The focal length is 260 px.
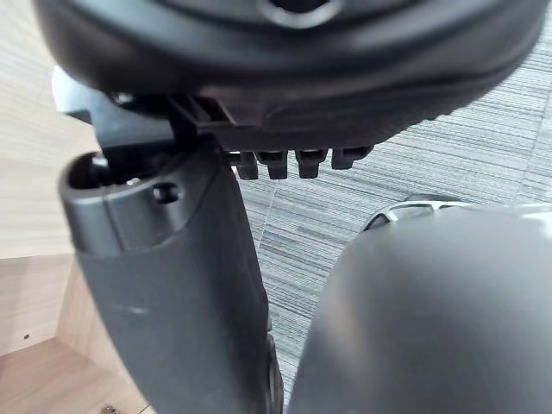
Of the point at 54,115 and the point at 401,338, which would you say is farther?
the point at 54,115

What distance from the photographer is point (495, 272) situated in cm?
9.2

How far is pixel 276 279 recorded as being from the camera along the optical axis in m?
0.63

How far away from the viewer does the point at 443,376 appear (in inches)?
2.93

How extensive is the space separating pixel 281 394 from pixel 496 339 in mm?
74

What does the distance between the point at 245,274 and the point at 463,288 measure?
0.314 ft

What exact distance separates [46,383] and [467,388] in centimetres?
77.7

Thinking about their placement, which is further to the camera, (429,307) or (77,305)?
(77,305)

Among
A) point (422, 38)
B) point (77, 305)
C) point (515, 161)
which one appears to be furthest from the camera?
point (77, 305)

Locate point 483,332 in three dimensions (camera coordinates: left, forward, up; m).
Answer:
(-0.067, 0.085, -0.040)

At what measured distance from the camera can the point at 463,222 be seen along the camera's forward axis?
13.7 centimetres

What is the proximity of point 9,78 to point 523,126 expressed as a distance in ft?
2.49

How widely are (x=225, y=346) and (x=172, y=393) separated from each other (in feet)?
0.05

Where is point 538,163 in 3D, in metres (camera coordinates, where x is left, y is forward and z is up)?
(-0.495, 0.494, 0.090)

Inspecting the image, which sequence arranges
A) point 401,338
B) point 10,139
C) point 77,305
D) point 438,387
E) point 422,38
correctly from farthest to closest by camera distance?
point 77,305
point 10,139
point 401,338
point 438,387
point 422,38

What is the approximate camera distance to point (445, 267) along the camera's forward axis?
96mm

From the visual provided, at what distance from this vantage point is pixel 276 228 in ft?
2.08

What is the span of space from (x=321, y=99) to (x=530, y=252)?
0.12 metres

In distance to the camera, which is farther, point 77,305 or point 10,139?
point 77,305

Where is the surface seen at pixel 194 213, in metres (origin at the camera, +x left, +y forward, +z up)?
(0.018, 0.053, -0.001)

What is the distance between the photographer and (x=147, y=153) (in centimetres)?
5.2

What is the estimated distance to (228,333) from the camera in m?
0.06

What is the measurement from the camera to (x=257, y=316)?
0.246 feet
